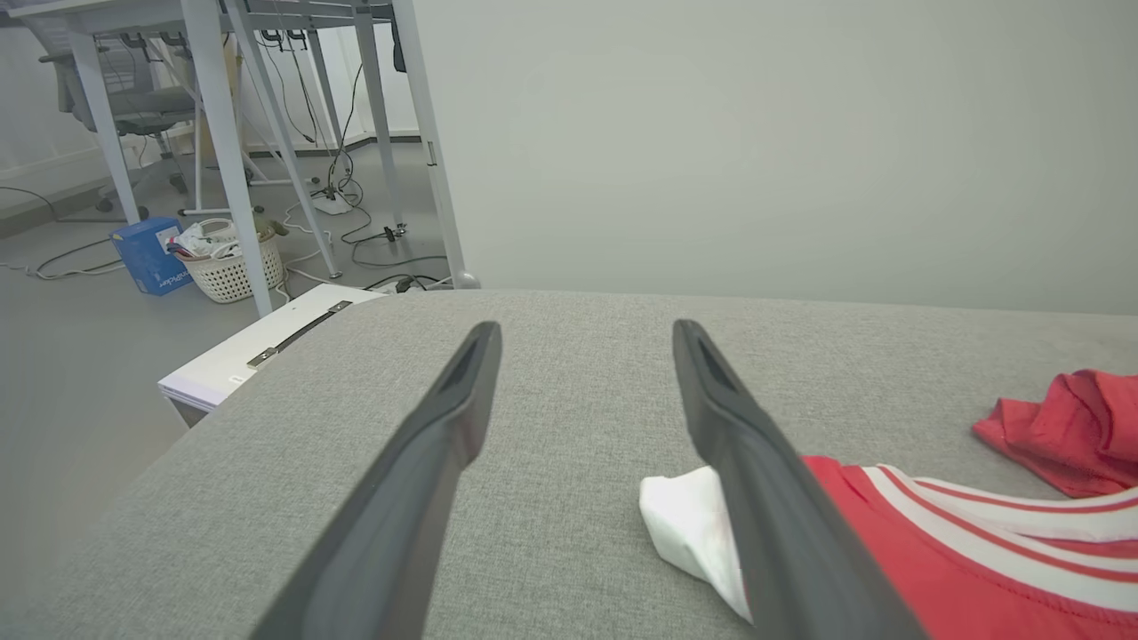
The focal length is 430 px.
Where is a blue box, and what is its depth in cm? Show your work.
Position in the image: (160, 274)
Opposite edges: (142, 222), (167, 292)
Apparent size = √((167 − 142)² + (292 − 222)²) = 74 px
True size ≈ 21.0 cm
Distance = focal length × true size ÷ apparent size = 430 × 21.0 ÷ 74 = 122.0 cm
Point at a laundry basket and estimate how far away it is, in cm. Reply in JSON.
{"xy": [219, 276], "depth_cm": 114.2}
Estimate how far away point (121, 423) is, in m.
0.812
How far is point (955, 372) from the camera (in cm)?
28.8
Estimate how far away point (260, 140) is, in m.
2.546
